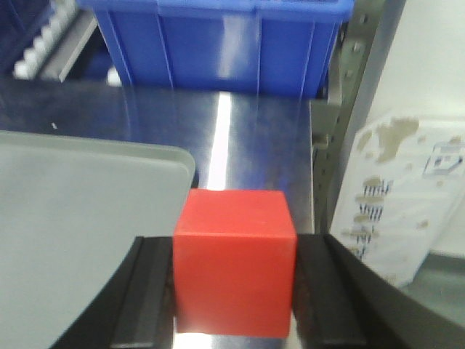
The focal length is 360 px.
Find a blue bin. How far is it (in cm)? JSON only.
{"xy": [256, 46], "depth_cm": 47.5}
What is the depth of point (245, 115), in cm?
50.0
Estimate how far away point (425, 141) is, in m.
0.792
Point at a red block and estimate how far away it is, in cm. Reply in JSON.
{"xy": [235, 243], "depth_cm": 9.9}
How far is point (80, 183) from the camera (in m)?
0.406
